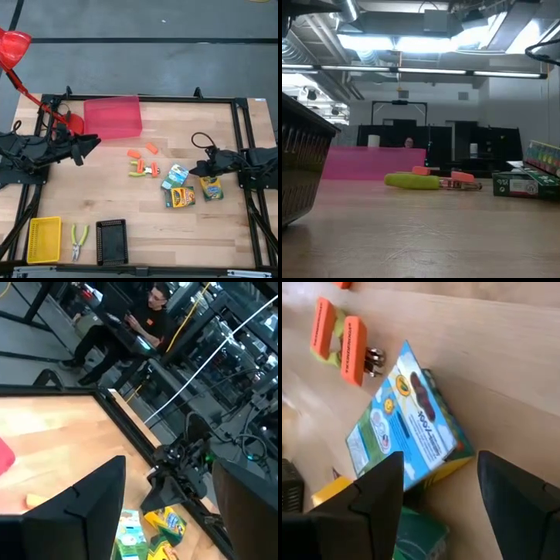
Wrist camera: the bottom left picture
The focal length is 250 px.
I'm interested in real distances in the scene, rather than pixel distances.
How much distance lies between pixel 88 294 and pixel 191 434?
7.693ft

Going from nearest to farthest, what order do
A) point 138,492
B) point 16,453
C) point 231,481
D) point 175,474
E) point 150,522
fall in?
point 231,481 → point 16,453 → point 175,474 → point 150,522 → point 138,492

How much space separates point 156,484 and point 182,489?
72 mm

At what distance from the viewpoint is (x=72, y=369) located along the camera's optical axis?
2.89 meters

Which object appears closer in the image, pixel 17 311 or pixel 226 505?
pixel 226 505

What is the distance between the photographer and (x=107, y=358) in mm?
2597

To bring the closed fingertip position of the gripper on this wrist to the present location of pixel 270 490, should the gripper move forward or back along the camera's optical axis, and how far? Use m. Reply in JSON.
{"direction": "back", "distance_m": 0.037}

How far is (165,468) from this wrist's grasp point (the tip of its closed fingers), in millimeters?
437

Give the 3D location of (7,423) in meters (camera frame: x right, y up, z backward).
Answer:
(-0.259, -0.005, -0.499)

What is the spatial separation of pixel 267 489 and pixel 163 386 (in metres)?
1.10

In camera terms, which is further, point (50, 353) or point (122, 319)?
point (50, 353)

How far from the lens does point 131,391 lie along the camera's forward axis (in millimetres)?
2748

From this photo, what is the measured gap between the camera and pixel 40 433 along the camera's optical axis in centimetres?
54.3

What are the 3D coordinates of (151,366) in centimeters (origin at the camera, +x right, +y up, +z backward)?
(6.1, 25.6, -117.8)

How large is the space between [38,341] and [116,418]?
103.36 inches

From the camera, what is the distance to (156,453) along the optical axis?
0.55 meters

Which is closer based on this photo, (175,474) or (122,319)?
(175,474)

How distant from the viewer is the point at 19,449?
0.47m

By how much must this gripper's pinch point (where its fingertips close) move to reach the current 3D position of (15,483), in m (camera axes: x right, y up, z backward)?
(-0.218, -0.083, -0.307)

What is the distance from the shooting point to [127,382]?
8.805 feet

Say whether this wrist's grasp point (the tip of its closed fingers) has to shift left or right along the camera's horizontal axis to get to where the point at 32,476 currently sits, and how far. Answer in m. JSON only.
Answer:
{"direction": "left", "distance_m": 0.204}

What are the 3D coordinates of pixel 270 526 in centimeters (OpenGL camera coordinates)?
(3.4, -2.8, -6.4)

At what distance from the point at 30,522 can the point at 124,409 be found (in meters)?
0.89

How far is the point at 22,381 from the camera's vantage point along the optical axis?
2249 mm

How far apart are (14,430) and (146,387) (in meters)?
2.31

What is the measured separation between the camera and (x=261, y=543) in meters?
0.07

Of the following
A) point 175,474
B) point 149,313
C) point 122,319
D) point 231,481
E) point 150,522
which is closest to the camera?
point 231,481
